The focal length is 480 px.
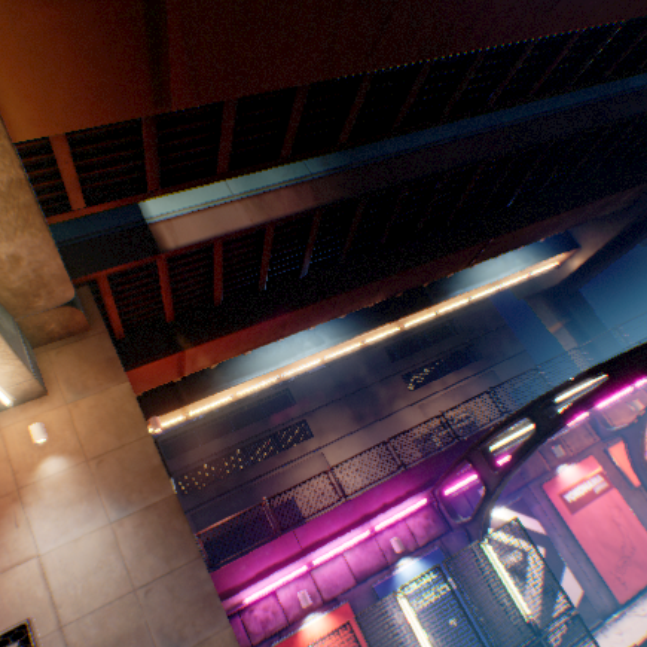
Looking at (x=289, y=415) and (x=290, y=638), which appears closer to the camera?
(x=290, y=638)

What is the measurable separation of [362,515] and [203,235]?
10.1 m

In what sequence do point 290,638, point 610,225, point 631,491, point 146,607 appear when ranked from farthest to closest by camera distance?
point 610,225 > point 631,491 > point 290,638 > point 146,607

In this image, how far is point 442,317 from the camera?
46.5m

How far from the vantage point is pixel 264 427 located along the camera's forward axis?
37.0 m

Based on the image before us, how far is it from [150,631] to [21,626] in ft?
28.4

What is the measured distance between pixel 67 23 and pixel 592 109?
21.4m

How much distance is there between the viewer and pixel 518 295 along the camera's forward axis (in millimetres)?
35944

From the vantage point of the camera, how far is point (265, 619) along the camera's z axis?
12949 mm

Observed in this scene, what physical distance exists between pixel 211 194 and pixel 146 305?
4170 mm

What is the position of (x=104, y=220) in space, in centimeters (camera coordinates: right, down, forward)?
(-628, -288, 1341)

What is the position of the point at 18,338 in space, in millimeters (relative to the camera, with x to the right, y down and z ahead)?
(-6509, 329, 9583)

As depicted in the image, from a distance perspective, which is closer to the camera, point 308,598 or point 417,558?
point 308,598

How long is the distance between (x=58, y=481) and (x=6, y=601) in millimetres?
2481

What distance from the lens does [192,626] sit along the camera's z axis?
355 inches

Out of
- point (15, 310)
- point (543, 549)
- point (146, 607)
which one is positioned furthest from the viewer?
point (543, 549)

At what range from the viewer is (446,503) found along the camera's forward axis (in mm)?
14941

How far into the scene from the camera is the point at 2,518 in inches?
359

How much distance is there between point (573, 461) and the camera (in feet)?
59.4

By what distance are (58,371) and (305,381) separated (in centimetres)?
2950

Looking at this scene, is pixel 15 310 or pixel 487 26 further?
pixel 487 26

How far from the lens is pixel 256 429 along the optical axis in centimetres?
3673

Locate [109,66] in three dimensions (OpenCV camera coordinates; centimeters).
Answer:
(-310, -364, 698)
